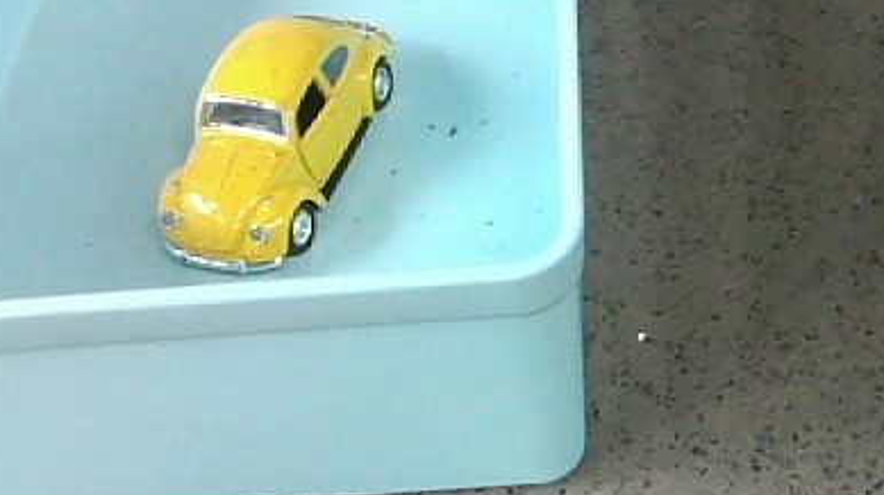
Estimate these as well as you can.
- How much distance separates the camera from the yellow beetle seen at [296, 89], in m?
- roughly 0.355 metres
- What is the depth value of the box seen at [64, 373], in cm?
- roughly 24.6 centimetres
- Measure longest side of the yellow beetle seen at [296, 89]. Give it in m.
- roughly 0.093 metres
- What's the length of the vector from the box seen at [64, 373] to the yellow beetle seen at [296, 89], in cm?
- roughly 14.2 centimetres
